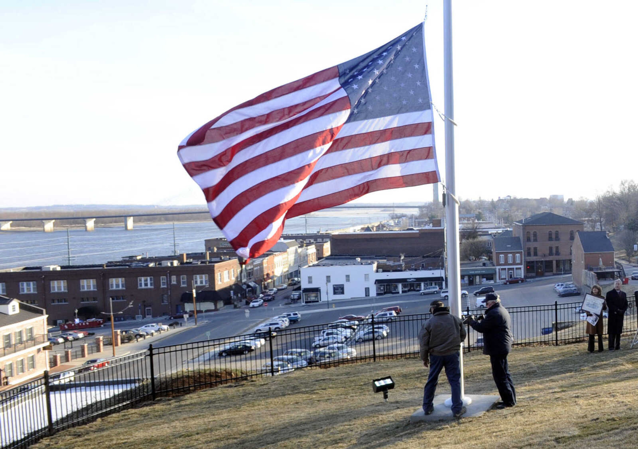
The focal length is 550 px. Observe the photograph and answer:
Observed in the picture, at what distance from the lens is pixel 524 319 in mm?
29578

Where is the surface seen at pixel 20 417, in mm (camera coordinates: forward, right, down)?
(10164, -5486, 3546)

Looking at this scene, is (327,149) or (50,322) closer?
(327,149)

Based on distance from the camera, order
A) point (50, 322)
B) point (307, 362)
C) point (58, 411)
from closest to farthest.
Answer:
point (58, 411) → point (307, 362) → point (50, 322)

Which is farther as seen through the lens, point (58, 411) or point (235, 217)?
point (58, 411)

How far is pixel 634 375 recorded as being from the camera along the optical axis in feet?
28.6

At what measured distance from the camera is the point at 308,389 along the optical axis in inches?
419

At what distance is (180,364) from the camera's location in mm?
27438

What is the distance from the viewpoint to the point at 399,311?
44.6 metres

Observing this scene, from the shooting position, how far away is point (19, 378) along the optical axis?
3500cm

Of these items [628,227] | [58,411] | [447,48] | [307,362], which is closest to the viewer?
[447,48]

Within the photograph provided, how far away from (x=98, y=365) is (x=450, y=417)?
7884 mm

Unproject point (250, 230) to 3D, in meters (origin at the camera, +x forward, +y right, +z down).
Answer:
(7.61, -0.95, 0.08)

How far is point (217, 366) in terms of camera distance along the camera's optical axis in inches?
714

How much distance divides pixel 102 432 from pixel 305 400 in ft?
11.4

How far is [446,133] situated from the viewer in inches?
267

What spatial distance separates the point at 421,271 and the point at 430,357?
56.4 metres

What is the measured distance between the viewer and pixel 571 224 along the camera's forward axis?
66.9 meters

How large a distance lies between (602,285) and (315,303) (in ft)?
90.3

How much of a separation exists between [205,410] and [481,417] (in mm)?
5268

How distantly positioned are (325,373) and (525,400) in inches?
211

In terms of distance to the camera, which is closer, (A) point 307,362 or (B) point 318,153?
(B) point 318,153

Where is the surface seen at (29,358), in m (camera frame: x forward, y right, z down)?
(35.88, -18.79, 8.70)
